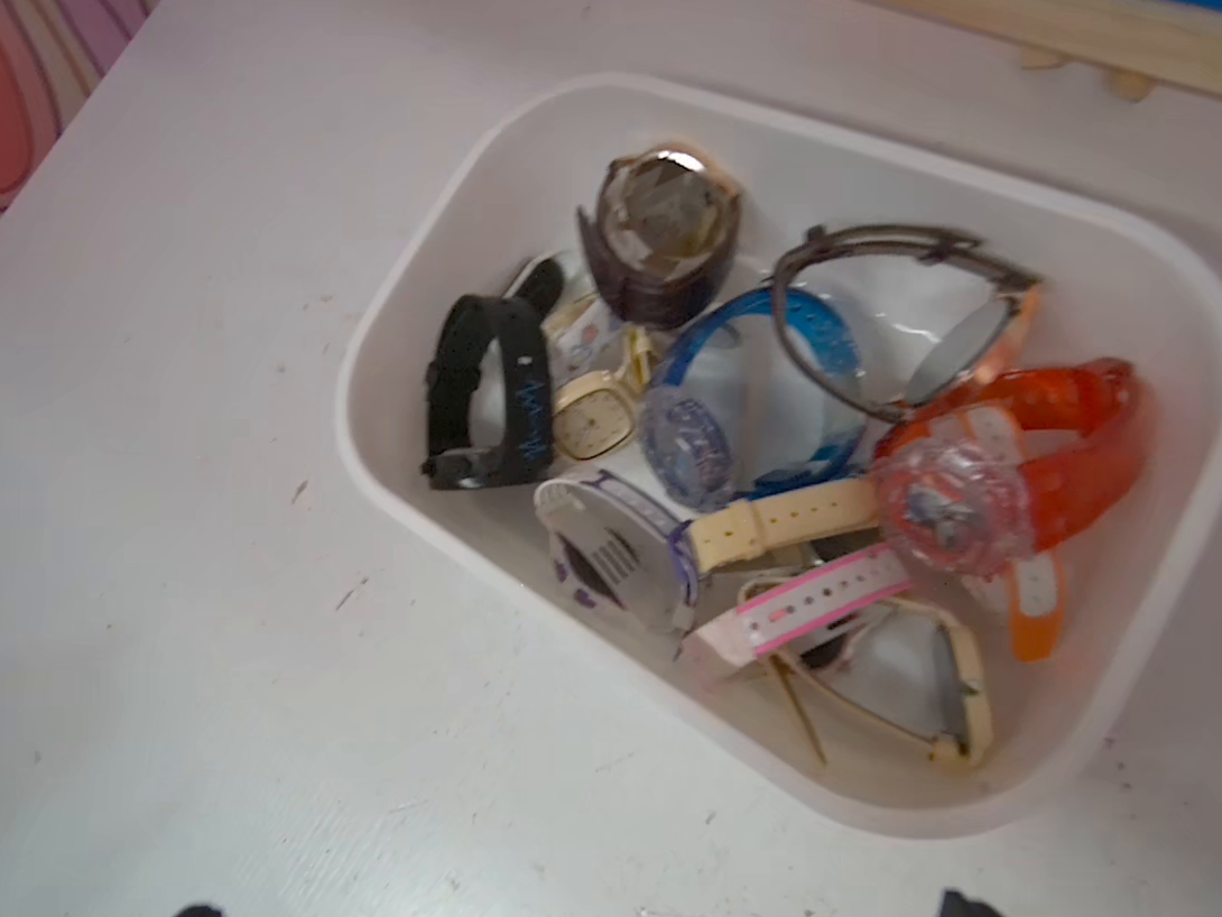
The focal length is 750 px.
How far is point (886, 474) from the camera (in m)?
0.217
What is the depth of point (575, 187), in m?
0.311
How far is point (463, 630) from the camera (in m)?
0.293
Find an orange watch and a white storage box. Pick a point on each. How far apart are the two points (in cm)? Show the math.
Orange watch: pixel (974, 510), depth ≈ 19.9 cm
White storage box: pixel (1138, 300), depth ≈ 20.3 cm
Offset in the image plane ≈ 7.0 cm
Depth offset = 20.3 − 19.9 = 0.4 cm
Total distance = √(offset in the image plane² + depth offset²) = √(7.0² + 0.4²) = 7.0 cm
